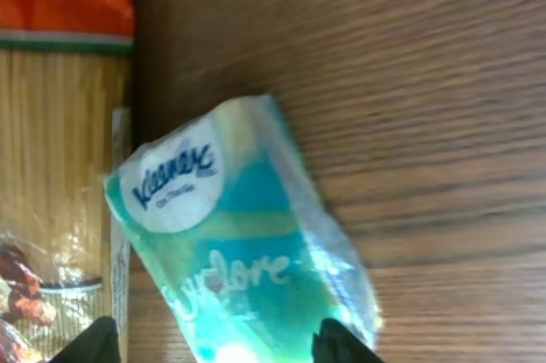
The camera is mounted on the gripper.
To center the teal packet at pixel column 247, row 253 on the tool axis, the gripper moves 0.009 metres to the right and 0.006 metres up.
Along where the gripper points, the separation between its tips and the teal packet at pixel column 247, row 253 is 0.024 metres.
